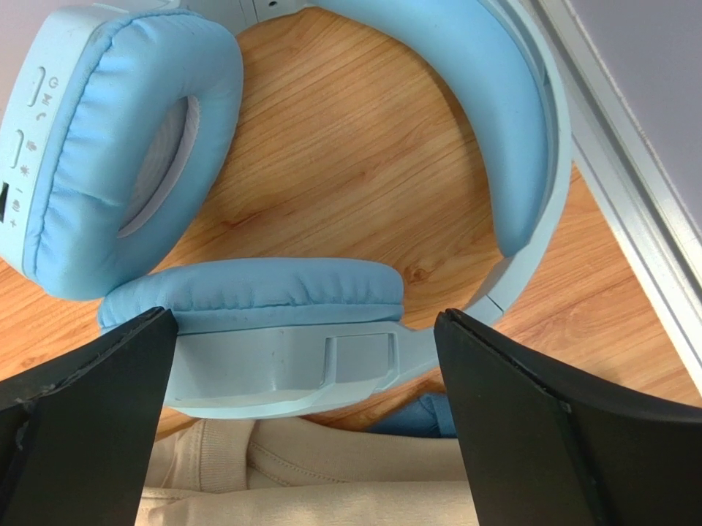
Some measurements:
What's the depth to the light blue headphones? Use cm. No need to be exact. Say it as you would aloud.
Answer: Fourteen centimetres.
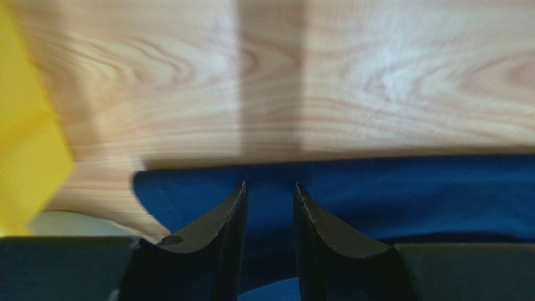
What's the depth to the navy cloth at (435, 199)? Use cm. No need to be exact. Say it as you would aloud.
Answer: Fifteen centimetres.
